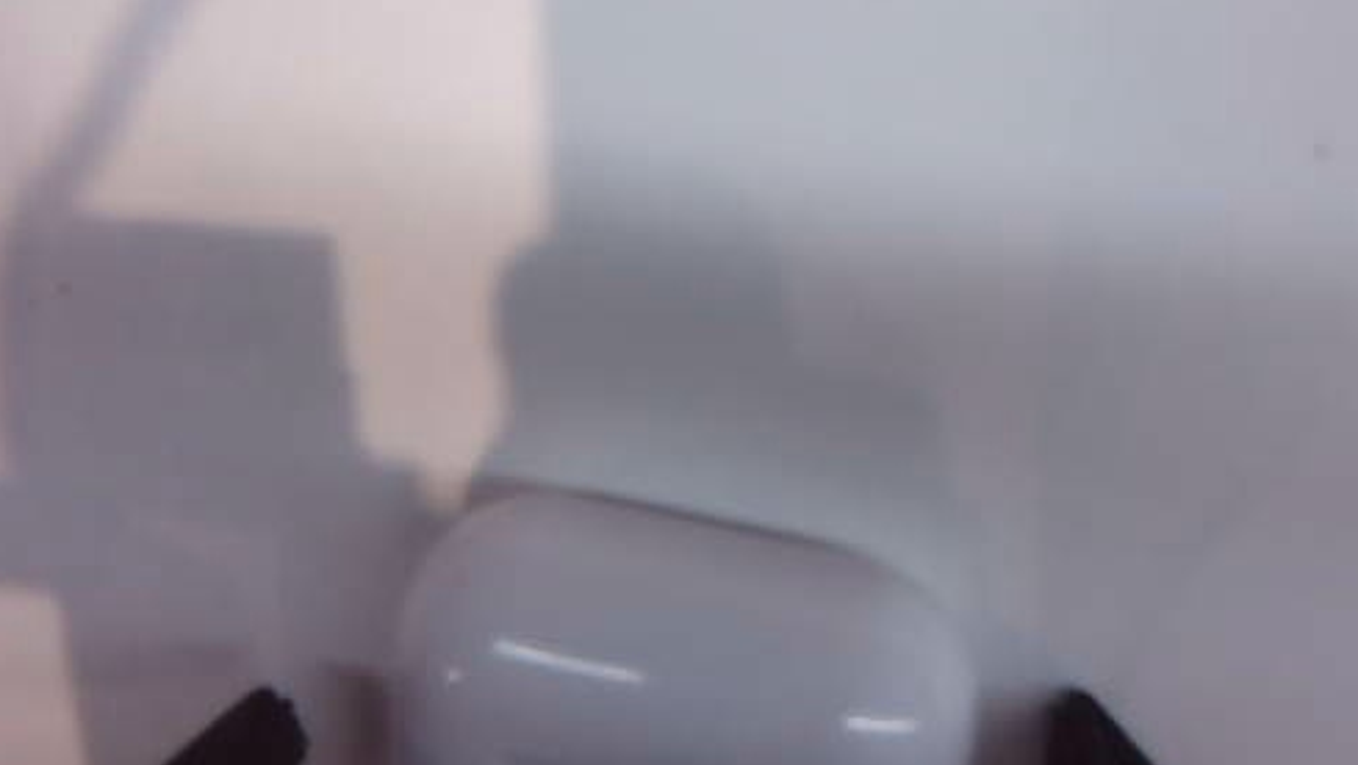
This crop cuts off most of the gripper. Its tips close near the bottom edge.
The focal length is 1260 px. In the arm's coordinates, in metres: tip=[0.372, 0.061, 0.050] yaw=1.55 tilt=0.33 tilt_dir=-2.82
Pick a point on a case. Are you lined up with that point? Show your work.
Case: pixel (685, 727)
Where the gripper would land: (679, 741)
Offset right in the image ≈ 0.002 m
Offset up in the image ≈ 0.006 m
Image right, in the arm's axes = (cos(yaw), sin(yaw)) = (cos(1.55), sin(1.55)) = (0.021, 1.000)
Image up, in the arm's axes = (-sin(yaw), cos(yaw)) = (-1.000, 0.021)
Move = offset right * image right + offset up * image up = 0.002 * (0.021, 1.000) + 0.006 * (-1.000, 0.021) = (-0.006, 0.002) m
Goal = tip + move = (0.372, 0.061) + (-0.006, 0.002) = (0.366, 0.063) m
Distance to move = sqrt((-0.006)^2 + 0.002^2) = 0.006 m
Lined up (within 0.02 m)? 0.006 < 0.02, so yes
